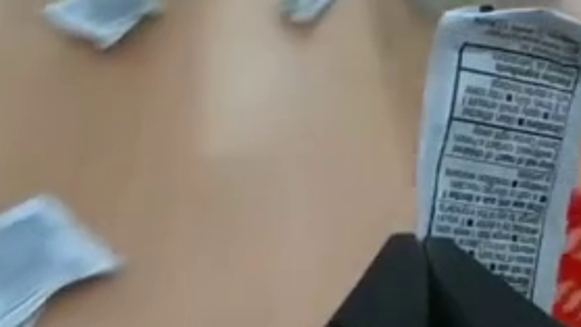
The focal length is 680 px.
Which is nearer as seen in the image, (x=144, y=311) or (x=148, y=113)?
(x=144, y=311)

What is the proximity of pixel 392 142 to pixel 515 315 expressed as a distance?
0.844ft

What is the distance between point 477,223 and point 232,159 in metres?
0.200

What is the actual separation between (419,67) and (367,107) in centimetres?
5.1

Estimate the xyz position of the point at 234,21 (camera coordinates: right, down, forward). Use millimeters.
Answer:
(-30, -77, 373)

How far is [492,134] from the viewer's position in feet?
0.364

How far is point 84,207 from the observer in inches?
10.81

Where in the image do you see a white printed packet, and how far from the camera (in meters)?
[507, 146], 0.111 meters

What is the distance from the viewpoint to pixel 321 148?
0.318m

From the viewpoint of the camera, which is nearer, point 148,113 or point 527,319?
point 527,319

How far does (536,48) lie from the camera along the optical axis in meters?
0.108

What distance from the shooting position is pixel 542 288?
0.116m

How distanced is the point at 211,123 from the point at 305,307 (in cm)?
10.2

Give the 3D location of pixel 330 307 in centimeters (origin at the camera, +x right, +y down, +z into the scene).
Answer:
(1.6, 5.5, 26.1)

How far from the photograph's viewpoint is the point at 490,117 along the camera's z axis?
0.362 ft

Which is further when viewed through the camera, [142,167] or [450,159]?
[142,167]

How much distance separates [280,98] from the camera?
1.105 ft

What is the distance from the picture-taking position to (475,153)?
0.366 feet
